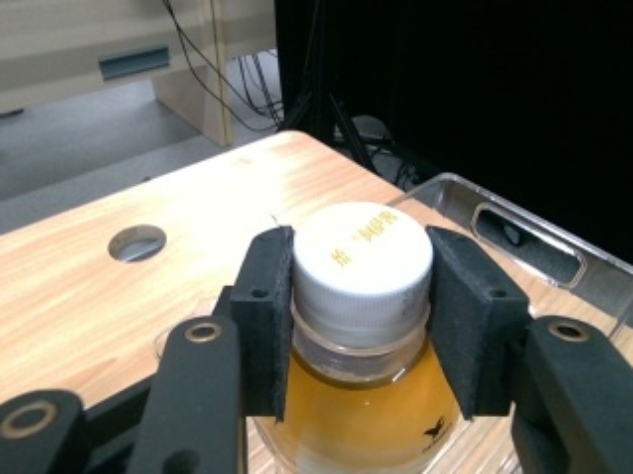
The range from the camera to the surface at 20,221 is 1.31m.
Depth comparison of the surface at 233,119 and the surface at 163,326: the farther is the surface at 233,119.
Between the surface at 294,185 and the surface at 0,163, the lens is nearest to the surface at 294,185.
